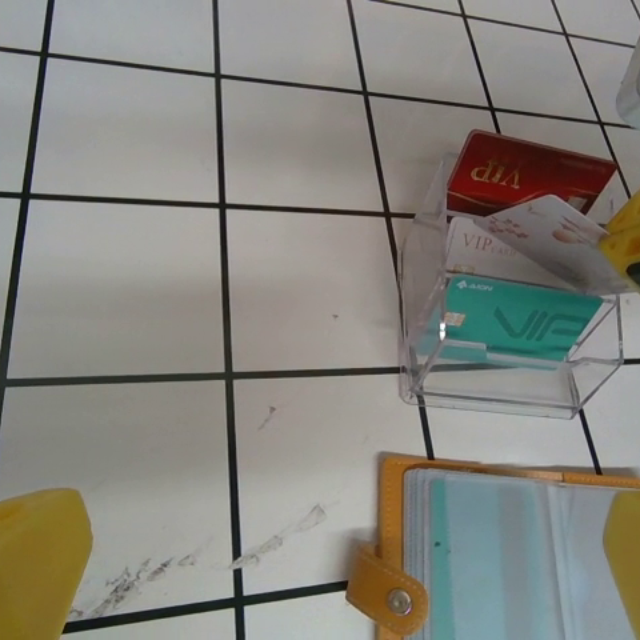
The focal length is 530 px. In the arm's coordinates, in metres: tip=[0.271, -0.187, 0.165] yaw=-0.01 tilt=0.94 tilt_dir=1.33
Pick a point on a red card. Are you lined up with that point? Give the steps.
Red card: pixel (523, 172)
Spot straight below the gripper: (242, 550)
Error right in the image ≈ 0.126 m
Error up in the image ≈ 0.182 m
Image right, in the arm's axes = (cos(yaw), sin(yaw)) = (cos(-0.01), sin(-0.01)) = (1.000, -0.010)
Image up, in the arm's axes = (-sin(yaw), cos(yaw)) = (0.010, 1.000)
Move = error right · image right + error up · image up = 0.126 · (1.000, -0.010) + 0.182 · (0.010, 1.000) = (0.128, 0.181) m
Target = tip + move = (0.271, -0.187) + (0.128, 0.181) = (0.399, -0.006) m
Distance to move = √(0.128² + 0.181²) = 0.222 m
Lined up (within 0.02 m)? 0.222 ≥ 0.02, so no
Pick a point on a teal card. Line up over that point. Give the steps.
Teal card: pixel (523, 324)
Spot straight below the gripper: (242, 550)
Error right in the image ≈ 0.133 m
Error up in the image ≈ 0.108 m
Image right, in the arm's axes = (cos(yaw), sin(yaw)) = (cos(-0.01), sin(-0.01)) = (1.000, -0.010)
Image up, in the arm's axes = (-sin(yaw), cos(yaw)) = (0.010, 1.000)
Move = error right · image right + error up · image up = 0.133 · (1.000, -0.010) + 0.108 · (0.010, 1.000) = (0.134, 0.107) m
Target = tip + move = (0.271, -0.187) + (0.134, 0.107) = (0.405, -0.080) m
Distance to move = √(0.134² + 0.107²) = 0.171 m
Lined up to begin with (within 0.02 m)? 0.171 ≥ 0.02, so no
